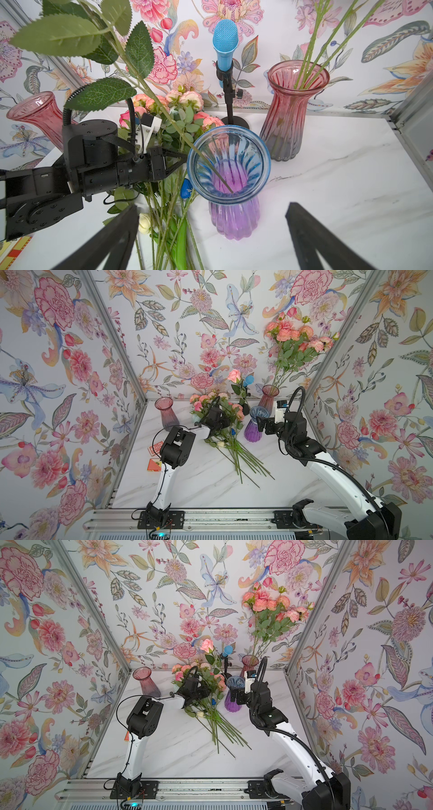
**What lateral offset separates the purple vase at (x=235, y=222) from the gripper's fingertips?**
40 mm to the right

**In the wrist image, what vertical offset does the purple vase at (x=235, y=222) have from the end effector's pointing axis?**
161 mm down

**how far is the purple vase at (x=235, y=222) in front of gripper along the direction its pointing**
103 mm

